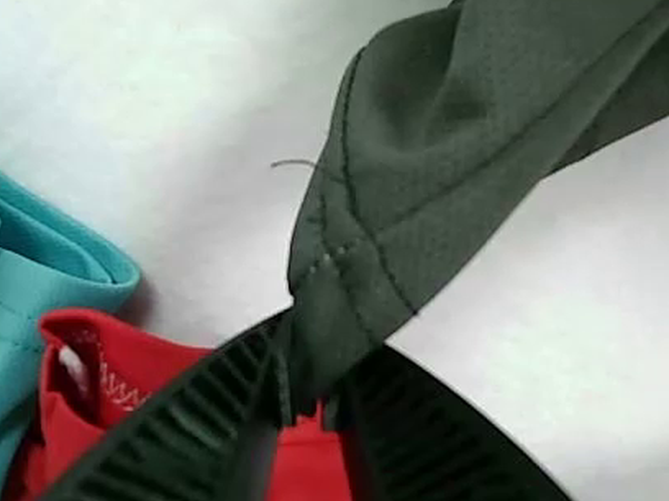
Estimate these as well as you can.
Question: Is the spot at pixel 333,464 less than 10 inches from the camera? (Y/N)
Answer: Y

Question: Can you tell how far the spot at pixel 87,401 is from the camera? (in inches)
Answer: 6.1

Question: Give the depth of the spot at pixel 182,239 relative to the camera. (in inches)
Answer: 7.5

Question: Taking the spot at pixel 440,390 as the reference, how far behind it is the spot at pixel 0,306 in depth? (in inches)
Answer: 2.5

Question: What's the camera's distance to the spot at pixel 112,166? (in inches)
Answer: 7.2

Question: The spot at pixel 31,275 is how far from the camera? (in inches)
Answer: 6.7

